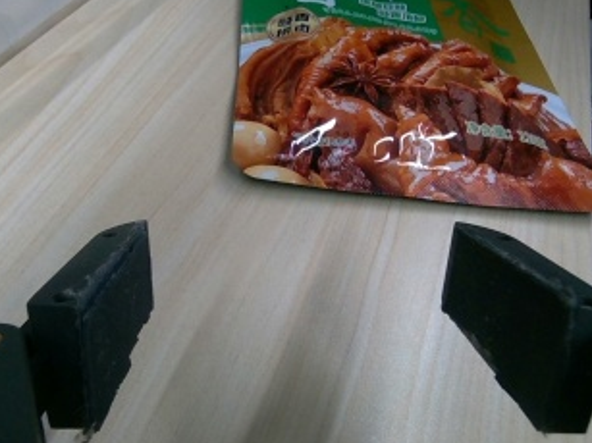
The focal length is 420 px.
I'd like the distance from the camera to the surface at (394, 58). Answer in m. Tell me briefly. In camera coordinates, the surface at (394, 58) has a depth of 0.194 meters.
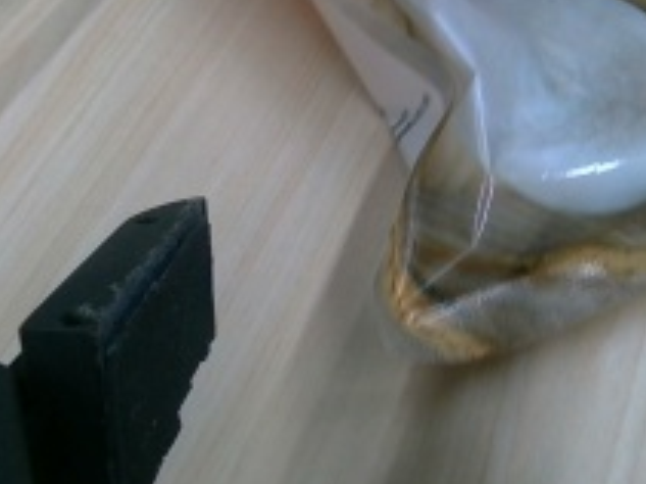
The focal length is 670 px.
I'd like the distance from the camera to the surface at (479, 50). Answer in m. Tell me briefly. In camera coordinates, the surface at (479, 50) has a depth of 0.139 meters.
